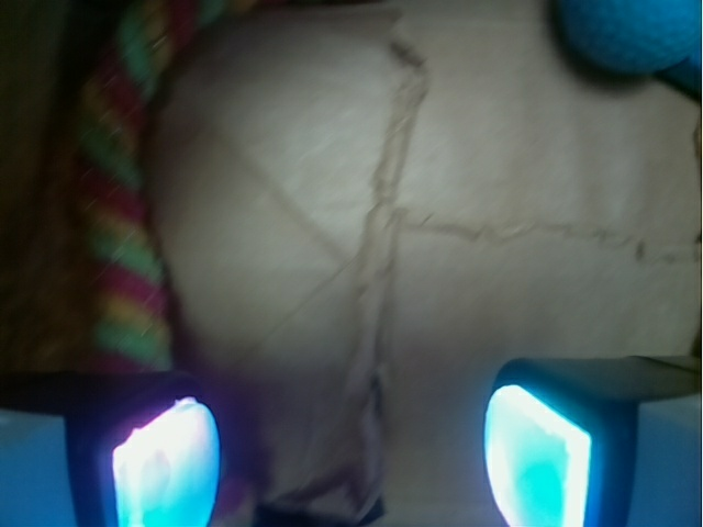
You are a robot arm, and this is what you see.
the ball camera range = 7.6 cm
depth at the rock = not in frame
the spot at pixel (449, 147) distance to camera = 10.1 cm
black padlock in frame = 0
